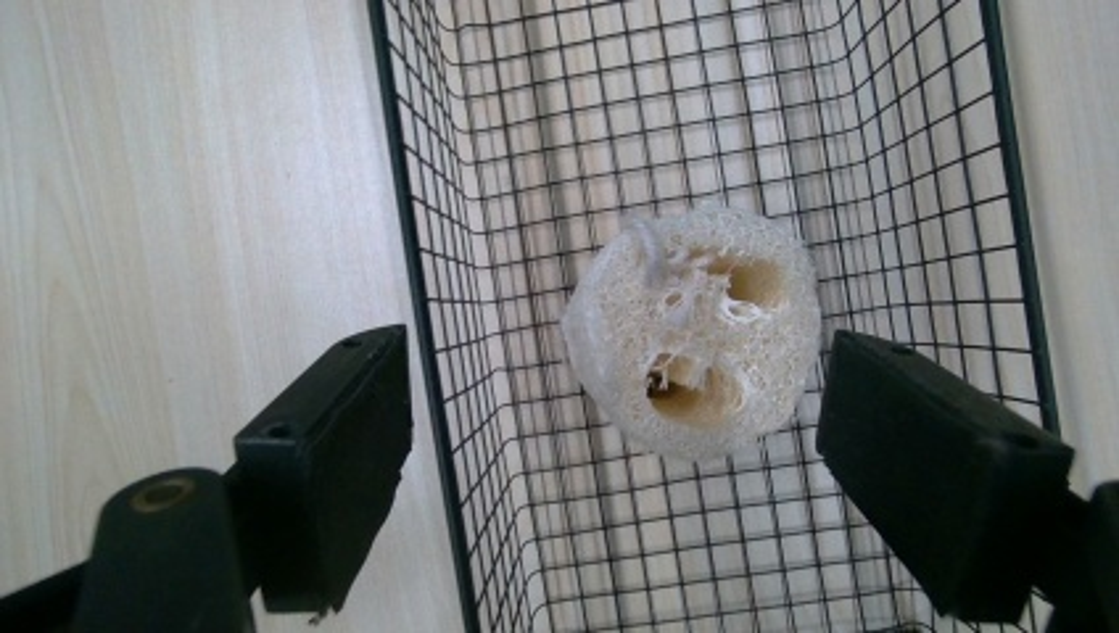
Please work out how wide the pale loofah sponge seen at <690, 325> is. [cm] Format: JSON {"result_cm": 6.0}
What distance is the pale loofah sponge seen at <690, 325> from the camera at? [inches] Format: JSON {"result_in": 5.3}
